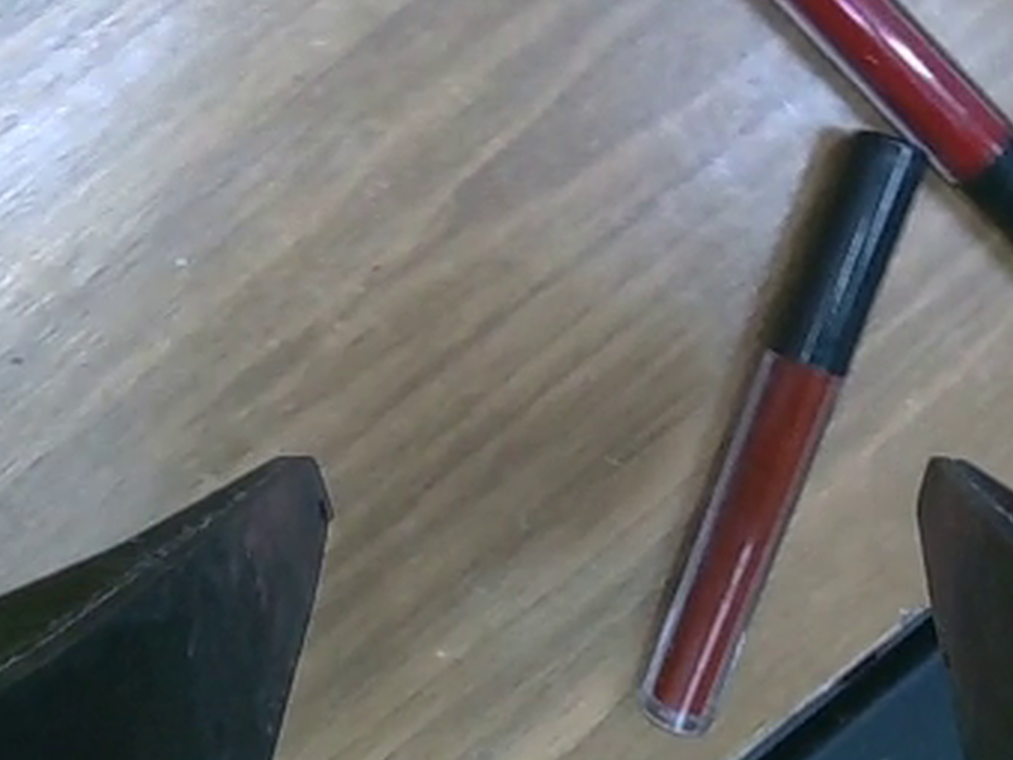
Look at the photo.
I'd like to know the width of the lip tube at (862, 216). 1.4 centimetres.
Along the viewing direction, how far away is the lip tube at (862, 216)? 18.5 centimetres.
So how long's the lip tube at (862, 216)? 10.4 centimetres.
